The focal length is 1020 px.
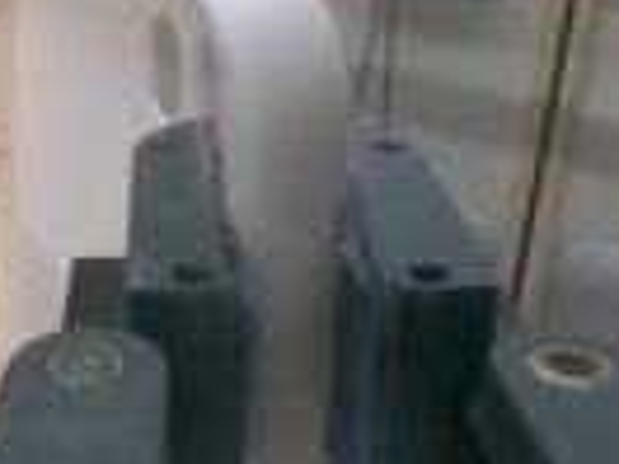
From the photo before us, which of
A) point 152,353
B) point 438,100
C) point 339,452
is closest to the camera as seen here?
point 152,353

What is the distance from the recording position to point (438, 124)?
4.840ft

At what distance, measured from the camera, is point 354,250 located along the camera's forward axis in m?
0.09

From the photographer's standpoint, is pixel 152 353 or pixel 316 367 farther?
pixel 316 367

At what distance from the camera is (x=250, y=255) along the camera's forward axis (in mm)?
91

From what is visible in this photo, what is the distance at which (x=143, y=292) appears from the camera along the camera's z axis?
0.08 meters

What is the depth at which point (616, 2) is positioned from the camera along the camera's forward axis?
4.350 feet

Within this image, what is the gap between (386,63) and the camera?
146.4 cm

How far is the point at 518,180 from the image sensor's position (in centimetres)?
147.3

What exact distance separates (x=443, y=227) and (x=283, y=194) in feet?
0.05

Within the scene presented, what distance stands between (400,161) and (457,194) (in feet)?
4.67

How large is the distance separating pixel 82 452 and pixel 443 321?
0.03m

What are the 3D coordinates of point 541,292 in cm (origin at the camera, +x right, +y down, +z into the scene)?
(32.9, 8.5, 154.3)

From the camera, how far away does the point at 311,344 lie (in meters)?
0.09

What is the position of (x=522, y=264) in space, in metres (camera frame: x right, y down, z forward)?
(0.300, 0.044, 1.524)

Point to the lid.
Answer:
(124, 124)

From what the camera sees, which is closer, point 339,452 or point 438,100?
point 339,452
